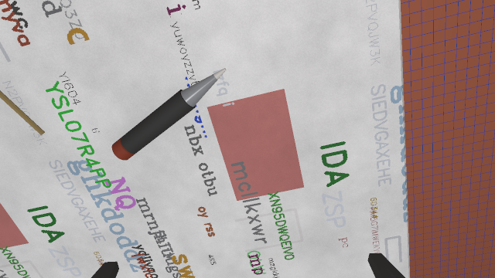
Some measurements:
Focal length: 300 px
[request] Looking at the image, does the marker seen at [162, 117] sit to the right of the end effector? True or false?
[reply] False.
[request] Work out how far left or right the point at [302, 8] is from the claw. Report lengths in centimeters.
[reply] Around 3.9 cm right.
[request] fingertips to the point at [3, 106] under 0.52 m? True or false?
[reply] True.
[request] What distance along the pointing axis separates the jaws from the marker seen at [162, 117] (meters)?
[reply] Approx. 0.102 m.
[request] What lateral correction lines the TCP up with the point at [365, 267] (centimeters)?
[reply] 11.4 cm right, approximately.
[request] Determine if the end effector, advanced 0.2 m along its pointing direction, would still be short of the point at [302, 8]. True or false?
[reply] False.
